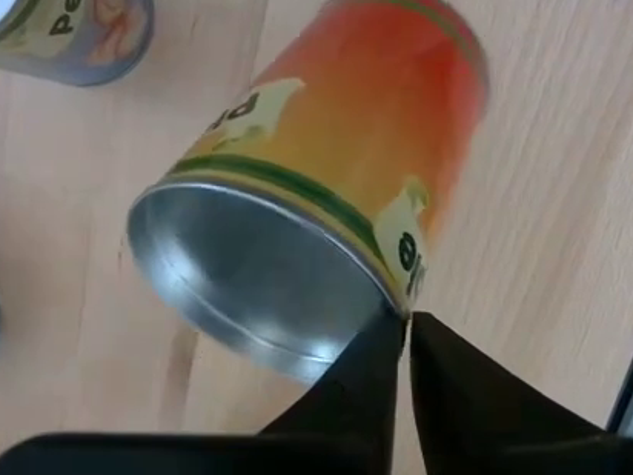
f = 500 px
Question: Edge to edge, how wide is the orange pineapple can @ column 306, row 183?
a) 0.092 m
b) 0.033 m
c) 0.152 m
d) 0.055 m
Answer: d)

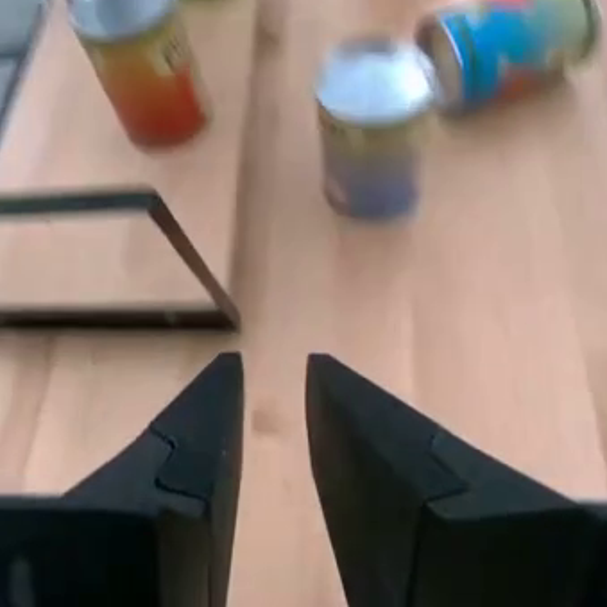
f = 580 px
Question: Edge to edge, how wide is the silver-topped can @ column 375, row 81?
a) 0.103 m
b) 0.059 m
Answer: b)

